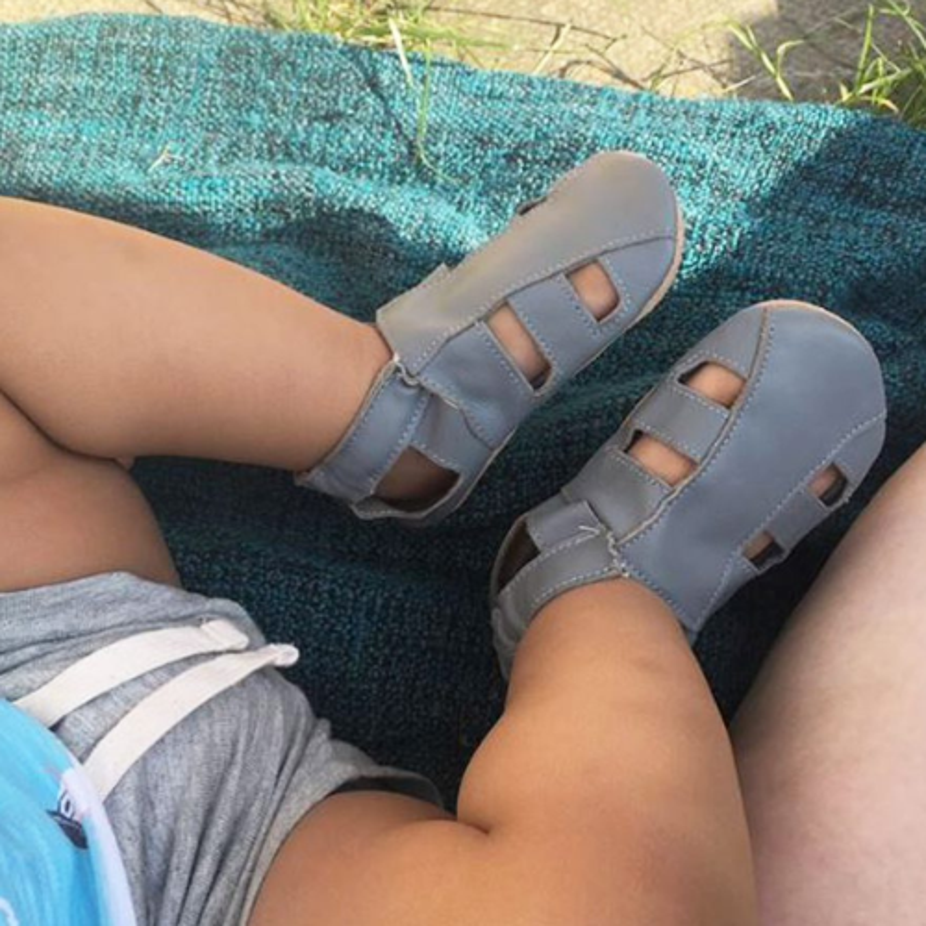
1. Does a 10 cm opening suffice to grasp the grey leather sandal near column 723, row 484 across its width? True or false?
True.
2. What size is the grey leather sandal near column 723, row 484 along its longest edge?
It's 11.8 cm long.
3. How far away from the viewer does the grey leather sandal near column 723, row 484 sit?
It's roughly 51.7 cm from the lens.
